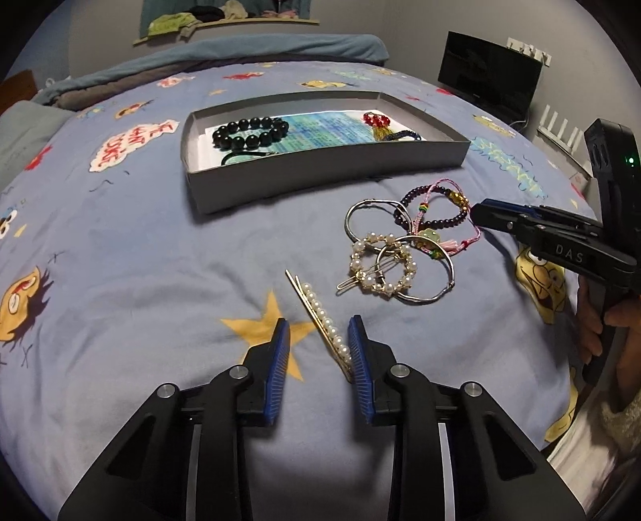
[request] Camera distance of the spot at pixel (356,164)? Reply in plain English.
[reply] Relative to the camera, the spot at pixel (356,164) sits at a depth of 19 cm.
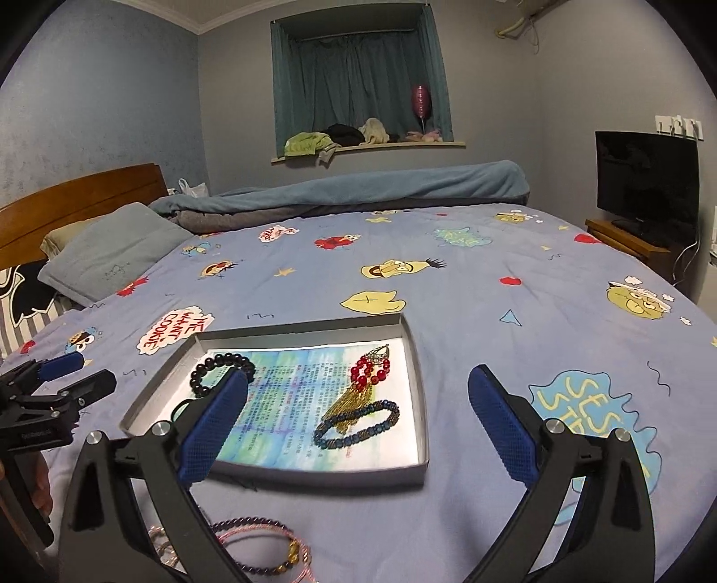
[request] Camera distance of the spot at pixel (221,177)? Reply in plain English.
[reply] Relative to the camera, the spot at pixel (221,177) sits at a depth of 215 cm.
